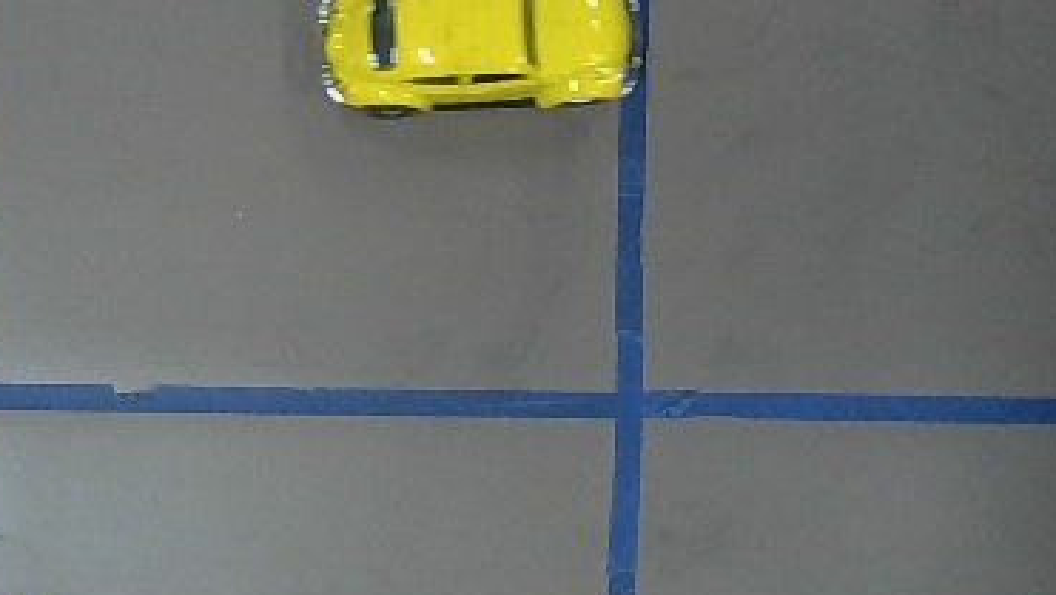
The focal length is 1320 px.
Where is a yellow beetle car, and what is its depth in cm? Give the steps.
Pixel: (416, 41)
Endpoints: (327, 47), (642, 32)
Size in pixels = √((642 − 327)² + (47 − 32)²) = 315 px
True size ≈ 11.2 cm
Depth = focal length × true size / size in pixels = 1320 × 11.2 / 315 = 46.9 cm
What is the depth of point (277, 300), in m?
0.491
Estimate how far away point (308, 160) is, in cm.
48.8
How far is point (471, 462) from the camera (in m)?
0.492
